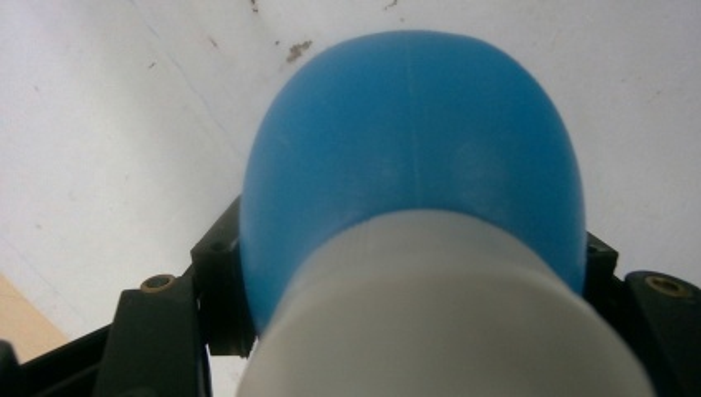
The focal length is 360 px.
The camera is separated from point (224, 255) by 9.3 centimetres.
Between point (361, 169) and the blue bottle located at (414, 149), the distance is 1.3 centimetres.
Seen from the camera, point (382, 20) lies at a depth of 18.8 centimetres.
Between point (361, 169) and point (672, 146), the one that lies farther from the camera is point (672, 146).
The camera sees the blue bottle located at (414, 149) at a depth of 8.5 centimetres.
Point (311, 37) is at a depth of 19.3 centimetres.
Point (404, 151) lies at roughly 8.5 centimetres from the camera.
